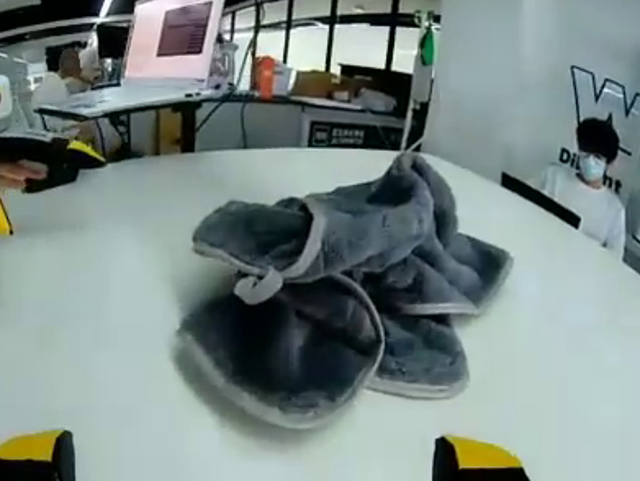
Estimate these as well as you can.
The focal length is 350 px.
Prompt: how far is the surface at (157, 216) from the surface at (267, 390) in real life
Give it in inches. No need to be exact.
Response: Around 12 inches.

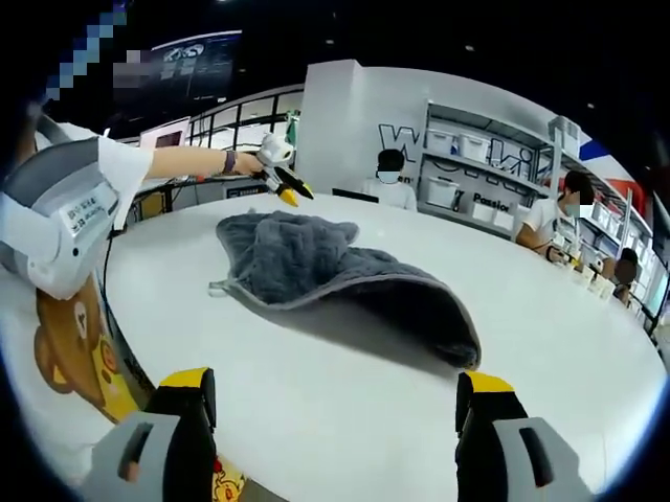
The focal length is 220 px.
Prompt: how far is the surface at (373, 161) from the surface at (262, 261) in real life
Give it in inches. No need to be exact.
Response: Around 105 inches.

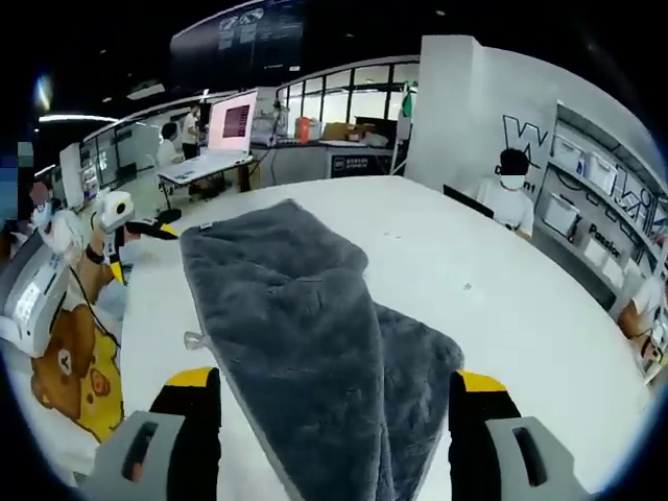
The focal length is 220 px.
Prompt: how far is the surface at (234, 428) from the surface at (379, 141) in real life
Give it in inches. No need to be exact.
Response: Around 111 inches.

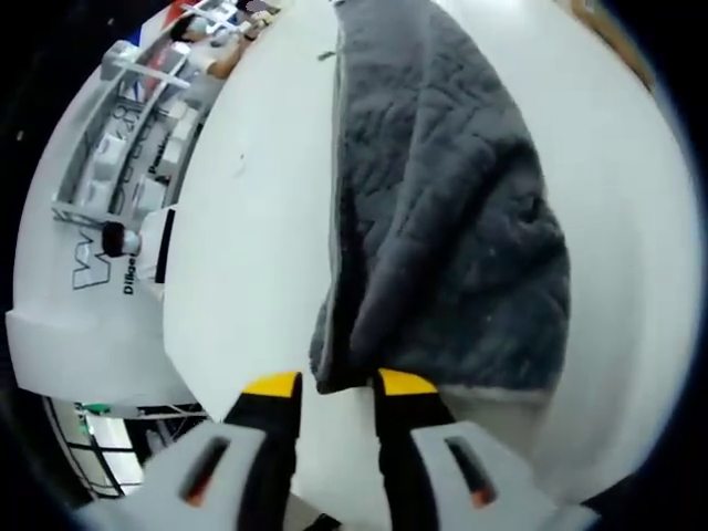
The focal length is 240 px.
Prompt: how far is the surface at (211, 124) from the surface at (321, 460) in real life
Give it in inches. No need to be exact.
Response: Around 39 inches.

